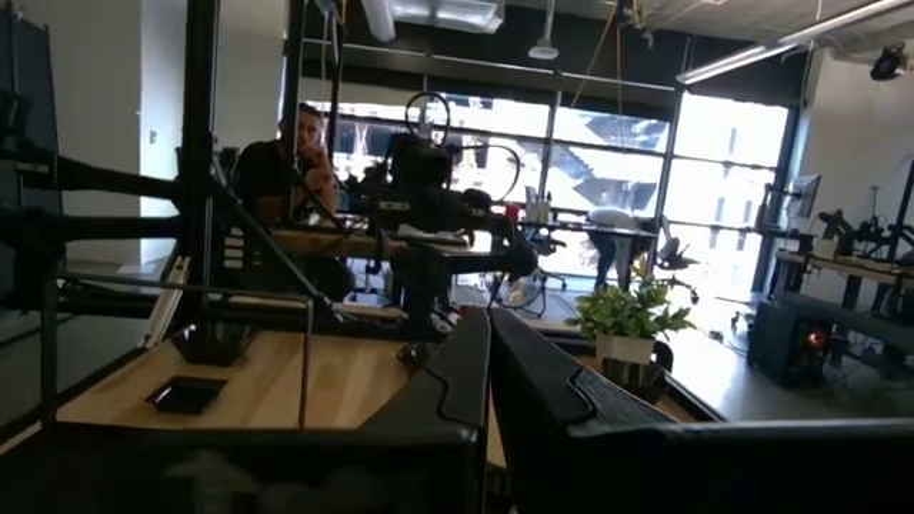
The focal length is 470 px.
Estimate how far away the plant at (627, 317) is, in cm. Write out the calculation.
Actual size ≈ 7.7 cm
Endpoints: (619, 288), (634, 338)
Size in pixels = √((634 − 619)² + (338 − 288)²) = 52 px
Depth = focal length × actual size / size in pixels = 470 × 7.7 / 52 = 69.6 cm
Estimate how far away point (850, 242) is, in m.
3.310
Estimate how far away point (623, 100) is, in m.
4.501
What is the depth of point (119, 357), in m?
0.591
